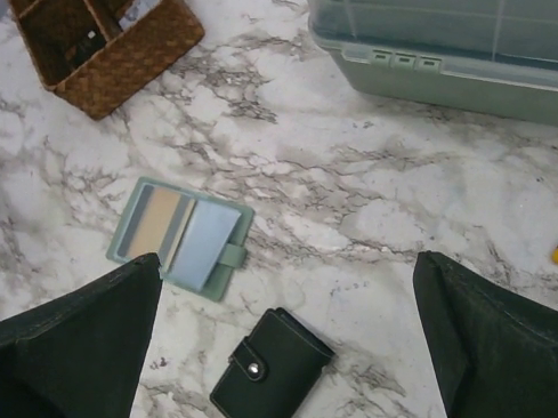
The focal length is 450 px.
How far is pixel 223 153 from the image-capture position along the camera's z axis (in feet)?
1.708

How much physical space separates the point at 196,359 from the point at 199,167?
8.34 inches

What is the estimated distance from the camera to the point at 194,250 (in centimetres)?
48.4

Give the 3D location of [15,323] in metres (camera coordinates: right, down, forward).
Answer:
(-0.053, 0.023, 0.094)

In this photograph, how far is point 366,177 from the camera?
1.481 feet

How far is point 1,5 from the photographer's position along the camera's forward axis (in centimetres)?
78.2

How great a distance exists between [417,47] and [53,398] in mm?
336

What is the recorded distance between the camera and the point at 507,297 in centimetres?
9.7

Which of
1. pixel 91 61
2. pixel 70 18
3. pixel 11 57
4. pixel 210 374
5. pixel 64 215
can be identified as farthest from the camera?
pixel 11 57

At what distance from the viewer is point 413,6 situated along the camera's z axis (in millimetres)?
307

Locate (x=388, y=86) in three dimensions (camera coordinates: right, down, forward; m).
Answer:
(0.107, -0.119, 0.428)

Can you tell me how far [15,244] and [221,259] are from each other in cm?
31.2

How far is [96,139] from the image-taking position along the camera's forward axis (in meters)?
0.597

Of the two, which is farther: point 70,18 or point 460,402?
point 70,18

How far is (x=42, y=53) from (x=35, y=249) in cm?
25.5

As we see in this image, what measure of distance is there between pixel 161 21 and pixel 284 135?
7.96 inches

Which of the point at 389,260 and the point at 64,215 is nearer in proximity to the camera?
the point at 389,260

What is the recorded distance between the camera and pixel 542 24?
276mm

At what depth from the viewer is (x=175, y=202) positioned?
1.675 ft

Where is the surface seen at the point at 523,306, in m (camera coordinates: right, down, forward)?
(0.052, 0.021, 0.091)

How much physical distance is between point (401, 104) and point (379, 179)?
0.280 ft

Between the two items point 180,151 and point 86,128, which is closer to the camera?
point 180,151

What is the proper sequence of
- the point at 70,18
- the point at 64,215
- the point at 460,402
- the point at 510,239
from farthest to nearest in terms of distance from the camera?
the point at 70,18
the point at 64,215
the point at 510,239
the point at 460,402
